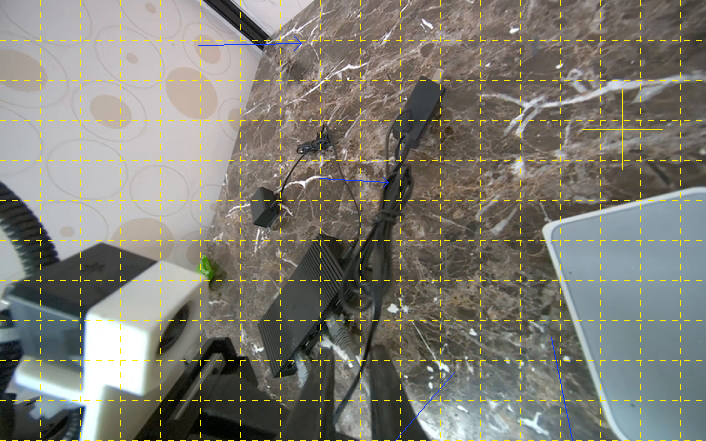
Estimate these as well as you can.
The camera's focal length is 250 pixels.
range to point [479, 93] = 22.2 cm
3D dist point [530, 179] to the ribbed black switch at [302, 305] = 23.1 cm
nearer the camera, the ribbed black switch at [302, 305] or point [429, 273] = Point [429, 273]
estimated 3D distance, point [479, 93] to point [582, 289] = 16.7 cm
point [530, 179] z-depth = 17.9 cm
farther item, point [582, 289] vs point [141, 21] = Point [141, 21]
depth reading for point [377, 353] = 8.8 cm
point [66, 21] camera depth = 43.0 cm
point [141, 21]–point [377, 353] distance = 74.4 cm
